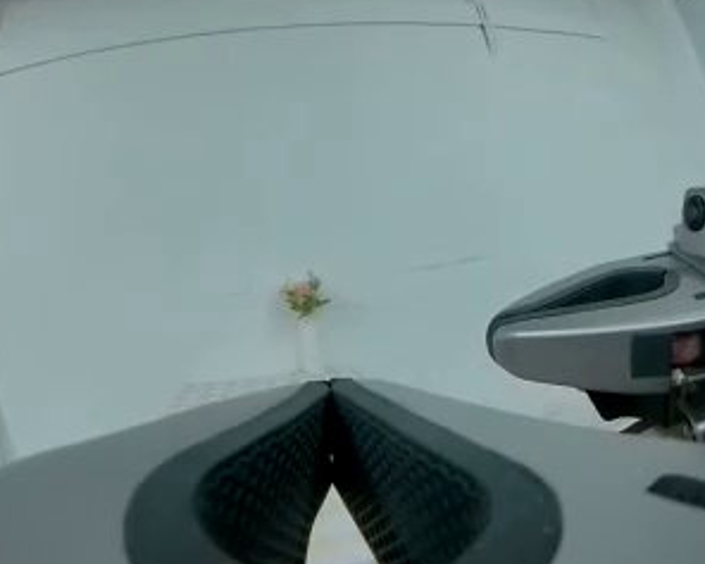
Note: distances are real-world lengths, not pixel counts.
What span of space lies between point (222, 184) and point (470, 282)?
1.04 metres

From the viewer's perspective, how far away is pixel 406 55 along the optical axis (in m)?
1.36

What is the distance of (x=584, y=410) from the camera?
5.245ft

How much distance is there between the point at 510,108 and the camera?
1.46 meters

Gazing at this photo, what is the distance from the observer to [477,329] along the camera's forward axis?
145.9cm

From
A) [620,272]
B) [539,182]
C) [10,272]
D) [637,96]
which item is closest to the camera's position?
[620,272]

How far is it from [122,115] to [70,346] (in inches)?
36.86

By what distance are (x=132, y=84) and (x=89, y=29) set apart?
40.2cm

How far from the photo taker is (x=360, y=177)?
1.34 meters

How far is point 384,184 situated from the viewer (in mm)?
1360

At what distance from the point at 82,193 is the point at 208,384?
2.877 feet

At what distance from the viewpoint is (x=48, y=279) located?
1132 mm

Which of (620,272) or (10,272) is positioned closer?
(620,272)

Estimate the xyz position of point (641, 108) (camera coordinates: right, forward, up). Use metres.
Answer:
(1.709, 1.641, 0.918)

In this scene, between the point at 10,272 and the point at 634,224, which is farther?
the point at 634,224

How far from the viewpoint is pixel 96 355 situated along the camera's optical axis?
1.19 metres

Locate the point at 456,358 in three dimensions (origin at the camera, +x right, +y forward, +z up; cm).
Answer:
(41.3, 144.6, -31.0)

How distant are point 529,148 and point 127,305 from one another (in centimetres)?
180.5

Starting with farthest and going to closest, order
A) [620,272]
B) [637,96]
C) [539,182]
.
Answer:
[637,96]
[539,182]
[620,272]

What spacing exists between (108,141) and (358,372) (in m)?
1.32

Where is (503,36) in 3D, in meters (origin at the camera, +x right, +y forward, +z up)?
(0.774, 1.448, 1.165)

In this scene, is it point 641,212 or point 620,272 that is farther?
point 641,212

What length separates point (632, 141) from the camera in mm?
1624
